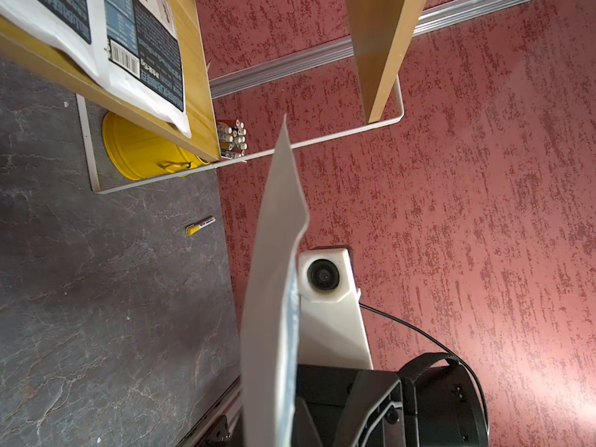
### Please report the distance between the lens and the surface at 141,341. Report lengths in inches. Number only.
15.2

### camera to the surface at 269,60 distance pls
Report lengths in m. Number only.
0.835

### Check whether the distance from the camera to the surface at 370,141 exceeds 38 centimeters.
yes

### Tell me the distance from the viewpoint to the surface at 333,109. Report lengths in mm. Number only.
829

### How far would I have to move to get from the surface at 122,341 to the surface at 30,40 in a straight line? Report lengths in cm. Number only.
32.6

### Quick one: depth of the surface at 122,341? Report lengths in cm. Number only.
35.4

